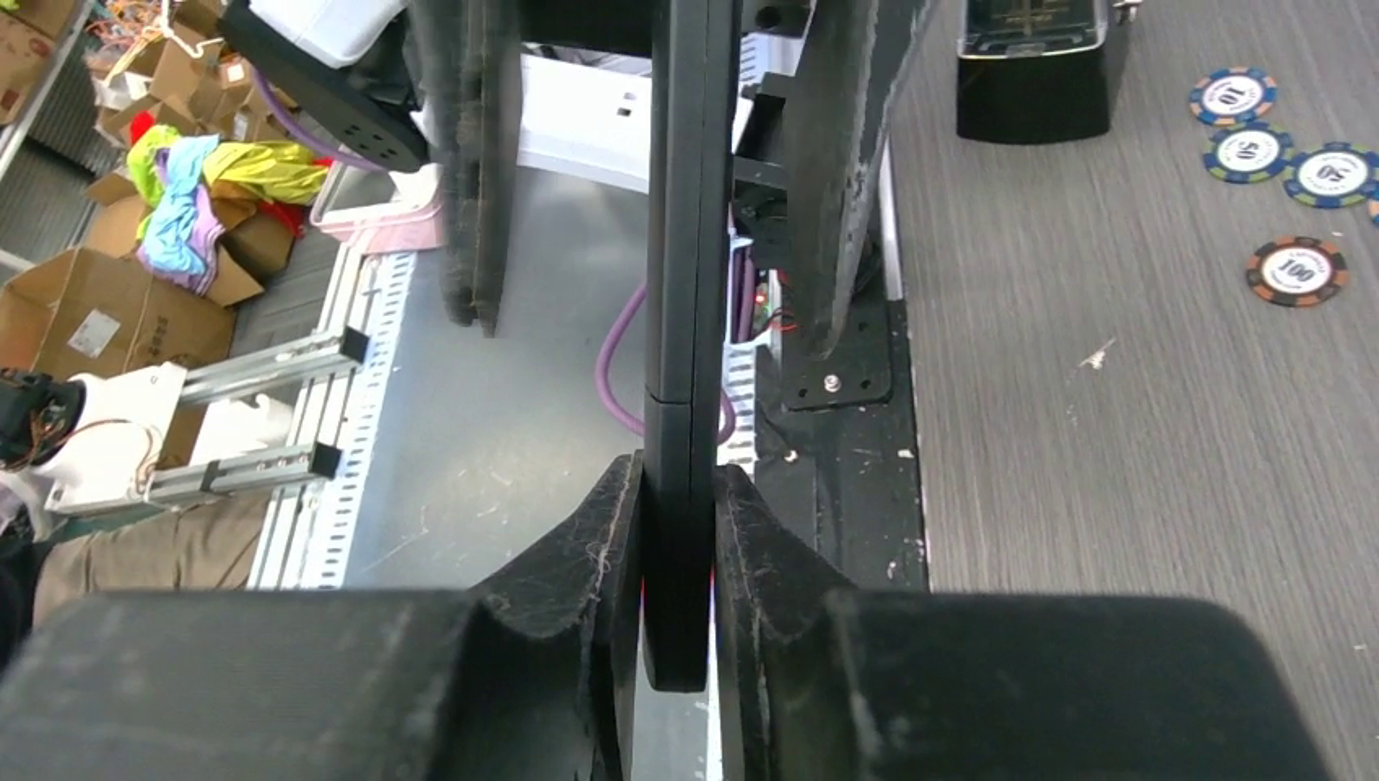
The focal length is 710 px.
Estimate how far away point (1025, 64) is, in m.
0.407
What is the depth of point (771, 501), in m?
0.436
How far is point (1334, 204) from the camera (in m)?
0.361
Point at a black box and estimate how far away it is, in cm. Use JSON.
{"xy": [1041, 74], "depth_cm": 40.9}
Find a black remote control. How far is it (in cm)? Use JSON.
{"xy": [680, 244], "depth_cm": 10.6}
